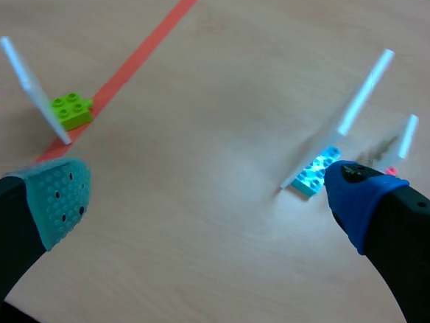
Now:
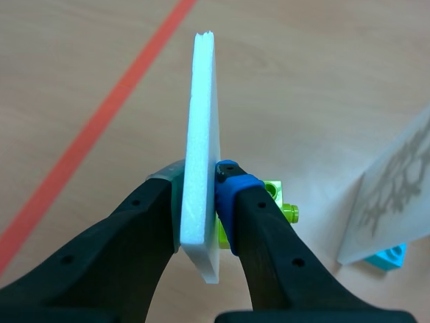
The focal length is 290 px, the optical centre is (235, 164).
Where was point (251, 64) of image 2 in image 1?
[251, 41]
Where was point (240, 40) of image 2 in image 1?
[247, 20]
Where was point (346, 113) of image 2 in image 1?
[312, 92]
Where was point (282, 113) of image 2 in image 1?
[266, 83]
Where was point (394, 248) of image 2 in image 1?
[314, 180]
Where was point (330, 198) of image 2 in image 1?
[285, 147]
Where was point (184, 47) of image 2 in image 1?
[203, 17]
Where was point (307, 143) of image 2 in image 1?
[279, 108]
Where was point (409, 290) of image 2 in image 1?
[320, 211]
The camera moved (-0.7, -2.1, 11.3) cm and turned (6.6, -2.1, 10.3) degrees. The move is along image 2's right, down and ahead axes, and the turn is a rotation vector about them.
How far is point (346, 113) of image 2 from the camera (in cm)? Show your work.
Same point in image 1: (312, 92)
Lens distortion: small
With the camera's turn undone = (312, 92) rotated by (-6.6, 2.1, -10.3) degrees = (310, 113)
Shift in x = 310 − 346 = -36 px
Pixels from centre = 310 − 235 = 75 px
Depth = (focal length × move right − pixels from centre × move ahead) ÷ shift = (290 × (-0.7) − 75 × 11.3) ÷ (-36) = (-203 − 847.5) ÷ (-36) = -1050.5 ÷ (-36) = 29.2 cm
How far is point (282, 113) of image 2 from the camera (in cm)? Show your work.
Same point in image 1: (266, 83)
Lens distortion: small
With the camera's turn undone = (266, 83) rotated by (-6.6, 2.1, -10.3) degrees = (264, 113)
Shift in x = 264 − 282 = -18 px
Pixels from centre = 264 − 235 = 29 px
Depth = (focal length × move right − pixels from centre × move ahead) ÷ shift = (290 × (-0.7) − 29 × 11.3) ÷ (-18) = (-203 − 327.7) ÷ (-18) = -530.7 ÷ (-18) = 29.5 cm
